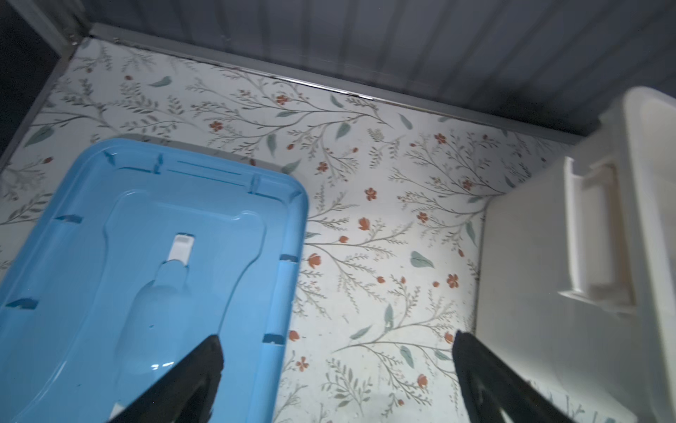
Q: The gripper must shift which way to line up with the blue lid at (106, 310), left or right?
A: left
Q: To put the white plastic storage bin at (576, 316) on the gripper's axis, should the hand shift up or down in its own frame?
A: down
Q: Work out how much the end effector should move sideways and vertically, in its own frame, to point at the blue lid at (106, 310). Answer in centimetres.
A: 21.3 cm left, 8.7 cm down
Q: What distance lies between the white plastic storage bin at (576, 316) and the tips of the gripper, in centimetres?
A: 19.1 cm
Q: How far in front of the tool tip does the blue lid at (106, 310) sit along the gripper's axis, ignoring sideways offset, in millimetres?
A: 99 mm
